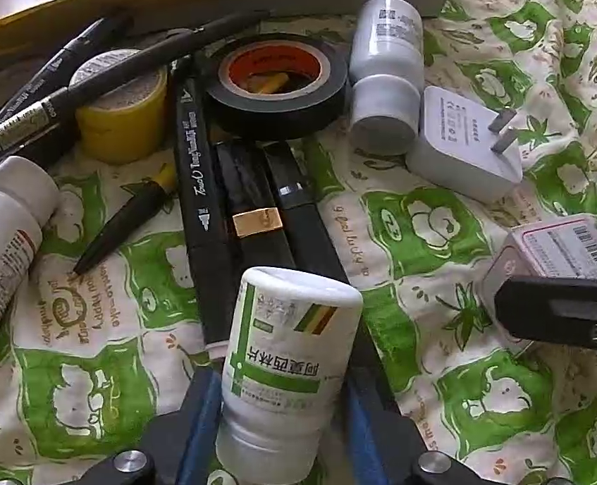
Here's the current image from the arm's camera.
What's the range from the camera to the surface at (201, 51)?
1) 0.255 metres 2) 0.114 metres 3) 0.170 metres
Answer: 3
Distance from camera to the surface at (593, 288): does it exceed 0.21 metres?
1) No 2) Yes
Answer: 1
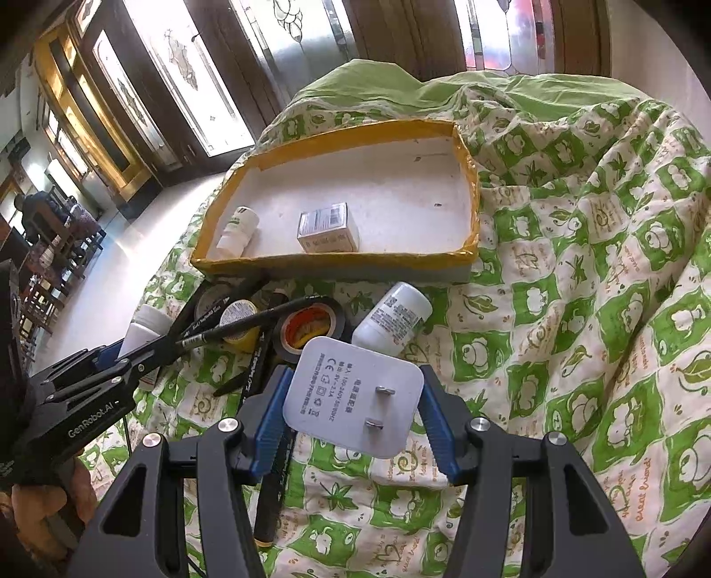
What's the range from the camera to the surface at (367, 441)?
1) 0.092 metres 2) 0.064 metres
Answer: 1
Distance from camera to the surface at (123, 315): does it exceed 0.9 metres?
1) No 2) Yes
Answer: 2
